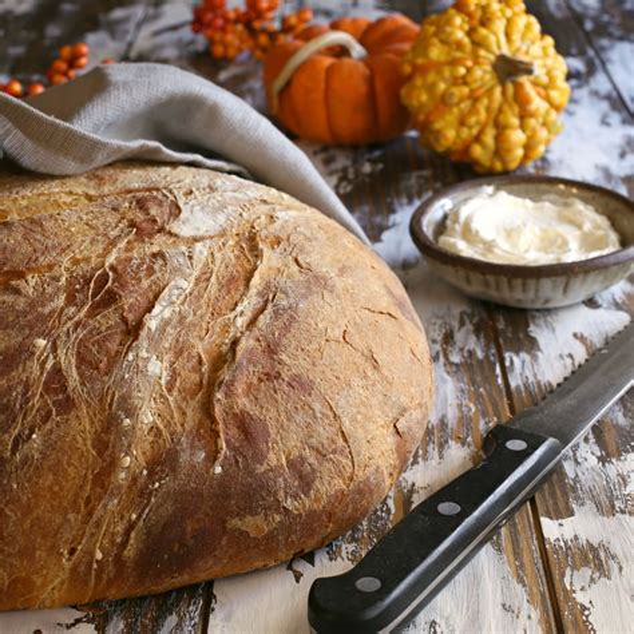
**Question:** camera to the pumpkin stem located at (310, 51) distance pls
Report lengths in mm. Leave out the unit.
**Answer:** 802

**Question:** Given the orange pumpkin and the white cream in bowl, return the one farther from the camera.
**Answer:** orange pumpkin

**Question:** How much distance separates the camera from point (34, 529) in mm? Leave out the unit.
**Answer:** 532

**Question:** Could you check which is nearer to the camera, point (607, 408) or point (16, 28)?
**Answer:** point (607, 408)

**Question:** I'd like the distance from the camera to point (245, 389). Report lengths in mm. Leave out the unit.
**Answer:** 549

